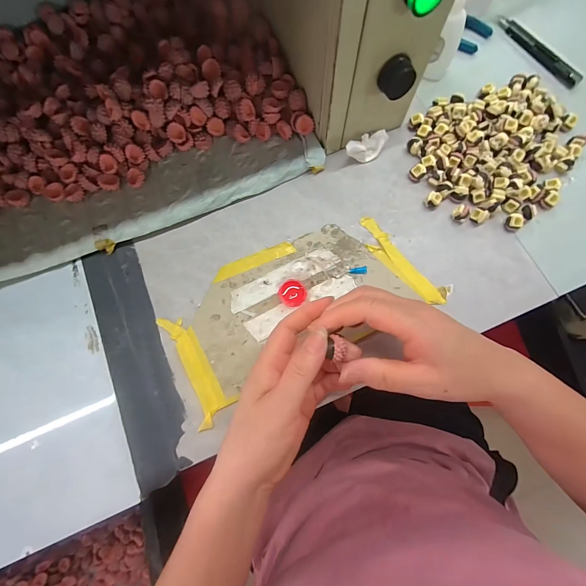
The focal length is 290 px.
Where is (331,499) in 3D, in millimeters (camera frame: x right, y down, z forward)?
(41, 216, 301)

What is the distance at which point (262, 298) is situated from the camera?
0.962ft

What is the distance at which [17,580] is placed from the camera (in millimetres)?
474

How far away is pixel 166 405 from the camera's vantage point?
10.65 inches

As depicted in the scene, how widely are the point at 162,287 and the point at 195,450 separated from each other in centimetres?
16.2

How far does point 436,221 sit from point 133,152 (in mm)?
335

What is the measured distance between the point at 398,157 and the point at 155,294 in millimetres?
313

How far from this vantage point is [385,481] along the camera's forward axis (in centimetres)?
29.7

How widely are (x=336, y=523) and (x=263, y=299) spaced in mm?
222

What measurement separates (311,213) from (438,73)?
0.250m

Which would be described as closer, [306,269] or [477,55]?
[306,269]

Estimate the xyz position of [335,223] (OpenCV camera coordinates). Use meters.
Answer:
(0.047, -0.077, 0.317)

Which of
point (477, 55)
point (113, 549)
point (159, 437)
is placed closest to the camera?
point (159, 437)

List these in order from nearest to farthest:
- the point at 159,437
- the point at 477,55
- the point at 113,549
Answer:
1. the point at 159,437
2. the point at 477,55
3. the point at 113,549

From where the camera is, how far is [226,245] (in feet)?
1.034

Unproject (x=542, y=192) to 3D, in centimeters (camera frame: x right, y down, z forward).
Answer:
(26.4, -10.6, 30.4)

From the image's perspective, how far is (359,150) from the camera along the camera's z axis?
0.317m

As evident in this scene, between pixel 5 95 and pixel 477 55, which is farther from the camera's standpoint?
pixel 477 55

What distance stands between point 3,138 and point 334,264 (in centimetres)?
37.6

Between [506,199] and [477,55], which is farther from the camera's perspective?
[477,55]

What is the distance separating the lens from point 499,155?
324 millimetres

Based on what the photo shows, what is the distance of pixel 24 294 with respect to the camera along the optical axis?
294mm

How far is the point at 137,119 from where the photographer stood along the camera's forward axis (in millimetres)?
313
